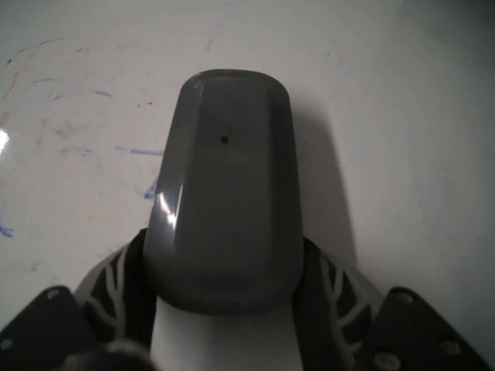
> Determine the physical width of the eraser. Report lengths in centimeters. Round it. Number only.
6
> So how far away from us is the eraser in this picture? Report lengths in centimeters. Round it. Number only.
10
